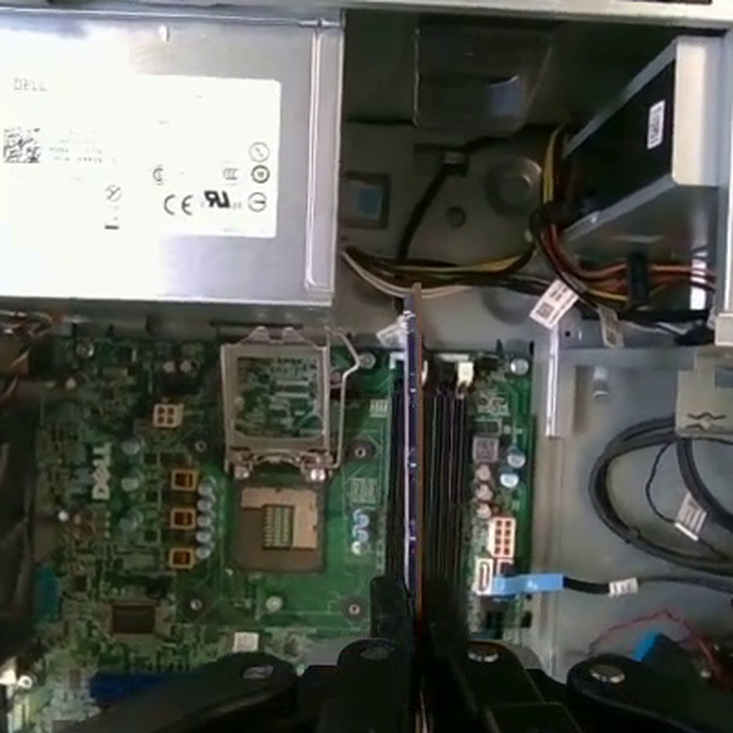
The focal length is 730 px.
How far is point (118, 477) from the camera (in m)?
0.34
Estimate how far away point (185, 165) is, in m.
0.20
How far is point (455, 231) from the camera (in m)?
0.35
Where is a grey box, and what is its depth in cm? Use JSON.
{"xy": [132, 156], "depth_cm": 19.5}
